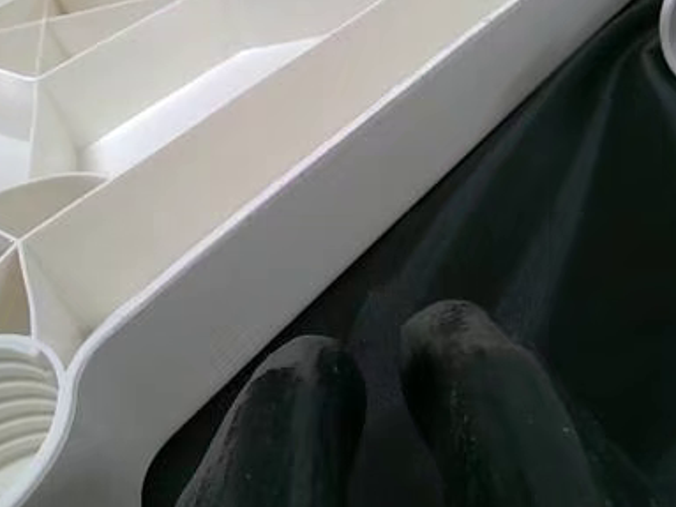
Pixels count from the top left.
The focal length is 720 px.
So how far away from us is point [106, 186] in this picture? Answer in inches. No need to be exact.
7 inches
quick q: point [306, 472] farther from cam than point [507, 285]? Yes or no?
No
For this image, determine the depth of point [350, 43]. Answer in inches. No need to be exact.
9 inches
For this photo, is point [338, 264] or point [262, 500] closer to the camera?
Point [262, 500]
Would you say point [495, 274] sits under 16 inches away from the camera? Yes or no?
Yes
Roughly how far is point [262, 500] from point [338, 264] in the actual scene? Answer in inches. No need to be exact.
5 inches
